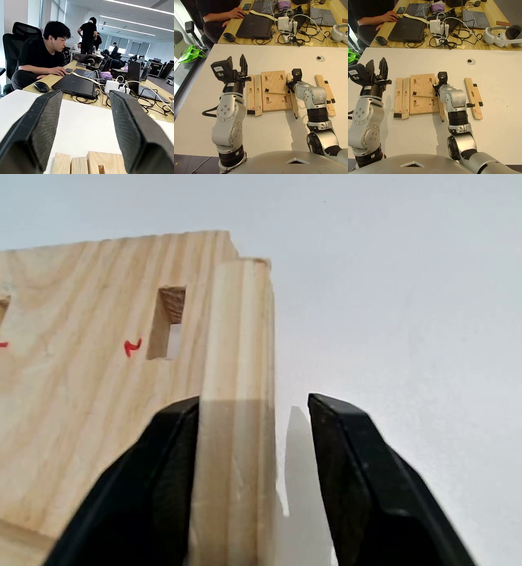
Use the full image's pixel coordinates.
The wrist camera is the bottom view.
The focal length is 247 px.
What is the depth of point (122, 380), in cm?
10.5
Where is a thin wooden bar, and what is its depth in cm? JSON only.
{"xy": [237, 330], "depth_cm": 9.1}
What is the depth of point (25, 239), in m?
0.177
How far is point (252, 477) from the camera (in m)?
0.071
